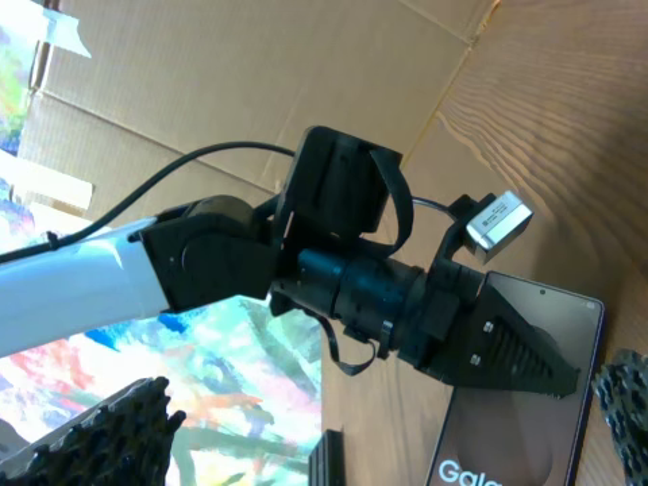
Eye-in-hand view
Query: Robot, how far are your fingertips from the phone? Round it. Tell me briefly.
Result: Roughly 8 in.
